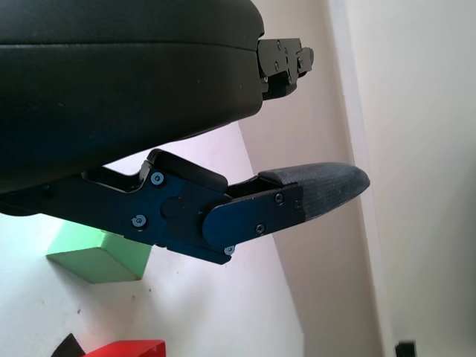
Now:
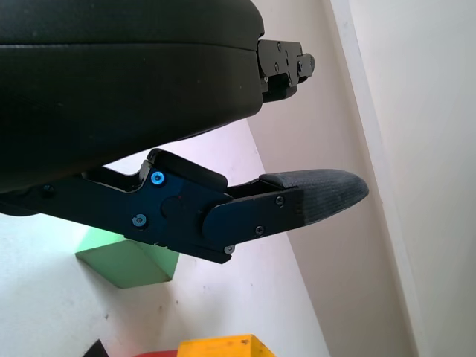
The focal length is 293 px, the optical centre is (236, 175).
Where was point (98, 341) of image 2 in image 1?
[70, 334]
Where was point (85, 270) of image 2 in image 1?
[57, 270]
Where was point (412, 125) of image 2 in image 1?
[394, 114]
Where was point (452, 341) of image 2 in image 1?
[412, 314]
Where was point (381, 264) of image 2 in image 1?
[354, 245]
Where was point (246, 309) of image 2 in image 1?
[221, 290]
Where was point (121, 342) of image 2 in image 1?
[93, 333]
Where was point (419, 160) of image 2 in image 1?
[399, 149]
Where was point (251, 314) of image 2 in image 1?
[225, 294]
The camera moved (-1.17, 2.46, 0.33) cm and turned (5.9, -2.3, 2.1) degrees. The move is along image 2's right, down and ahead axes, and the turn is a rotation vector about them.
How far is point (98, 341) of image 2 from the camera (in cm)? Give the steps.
Same point in image 1: (70, 334)
Lens distortion: small
With the camera's turn undone = (70, 334) rotated by (-5.9, 2.3, -2.1) degrees = (82, 378)
Parallax in y = 378 - 341 = 37 px
Pixels from centre = 378 - 175 = 203 px
Depth = (focal length × move down - pixels from centre × move ahead) / parallax = (293 × 2.46 - 203 × 0.33) / 37 = (720.78 - 66.99) / 37 = 653.79 / 37 = 17.7 cm
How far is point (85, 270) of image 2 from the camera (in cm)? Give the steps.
Same point in image 1: (57, 270)
Lens distortion: small
With the camera's turn undone = (57, 270) rotated by (-5.9, 2.3, -2.1) degrees = (70, 308)
Parallax in y = 308 - 270 = 38 px
Pixels from centre = 308 - 175 = 133 px
Depth = (focal length × move down - pixels from centre × move ahead) / parallax = (293 × 2.46 - 133 × 0.33) / 38 = (720.78 - 43.89) / 38 = 676.89 / 38 = 17.8 cm
